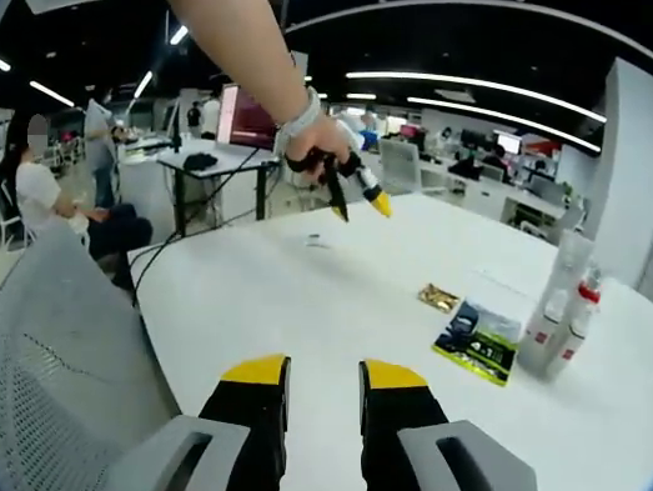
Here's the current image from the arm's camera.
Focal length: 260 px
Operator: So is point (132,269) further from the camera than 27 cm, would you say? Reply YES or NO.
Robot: YES.
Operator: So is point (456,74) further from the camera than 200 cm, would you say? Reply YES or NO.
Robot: YES.
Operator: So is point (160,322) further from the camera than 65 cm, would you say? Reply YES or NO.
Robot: NO.
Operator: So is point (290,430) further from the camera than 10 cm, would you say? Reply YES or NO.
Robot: YES.
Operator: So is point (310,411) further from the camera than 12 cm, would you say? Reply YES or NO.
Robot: YES.
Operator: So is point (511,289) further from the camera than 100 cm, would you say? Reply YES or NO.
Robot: NO.
